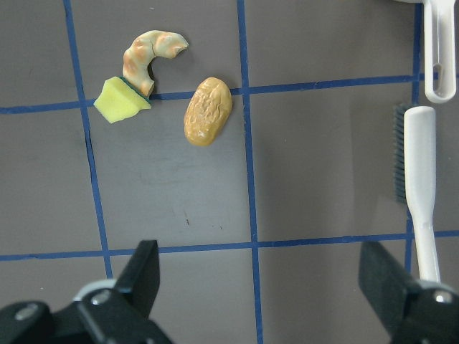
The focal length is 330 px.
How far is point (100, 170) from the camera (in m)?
0.50
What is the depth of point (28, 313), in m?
0.09
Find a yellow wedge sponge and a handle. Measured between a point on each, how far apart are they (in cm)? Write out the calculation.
Yellow wedge sponge: at (118, 103), depth ≈ 43.8 cm
Handle: at (419, 117), depth ≈ 42.3 cm
Offset across the image ≈ 39.0 cm
Depth offset = 43.8 - 42.3 = 1.5 cm
Straight-line distance = sqrt(offset across the image^2 + depth offset^2) = sqrt(39.0^2 + 1.5^2) = 39.0 cm
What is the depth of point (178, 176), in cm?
49.7
